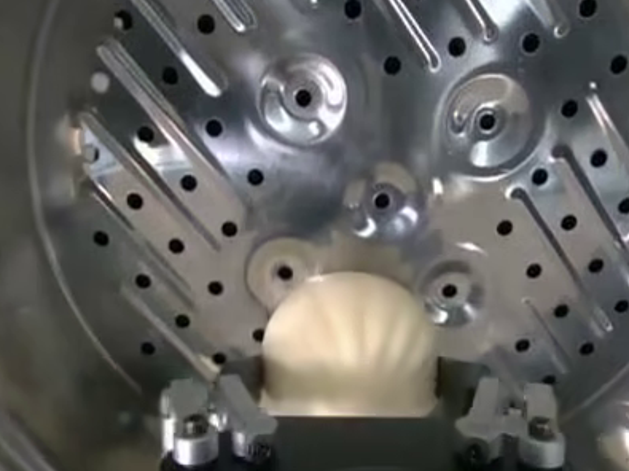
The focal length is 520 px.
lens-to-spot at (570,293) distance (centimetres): 23
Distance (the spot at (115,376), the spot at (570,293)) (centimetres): 21
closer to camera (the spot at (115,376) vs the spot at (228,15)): spot at (228,15)
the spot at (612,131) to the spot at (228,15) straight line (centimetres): 15
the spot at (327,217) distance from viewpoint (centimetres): 22
